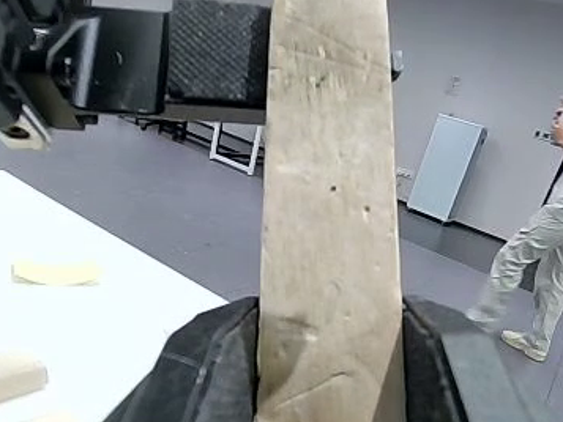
<question>Tell me if pixel (22, 196) is farther away than pixel (153, 400).</question>
<answer>yes</answer>
<question>How far is pixel (341, 148) from me, looking through this camera?</question>
<answer>roughly 106 mm</answer>
<question>Of pixel (26, 73) and pixel (221, 361), is the latter farther from the camera?</question>
<answer>no</answer>
<question>Pixel (221, 361) to pixel (153, 400), how far?</question>
<answer>roughly 12 mm</answer>
<question>What distance is pixel (41, 65) from the camera at?</question>
<answer>roughly 125 mm</answer>
<question>Distance of pixel (391, 268) from the lens?</question>
<answer>roughly 94 mm</answer>
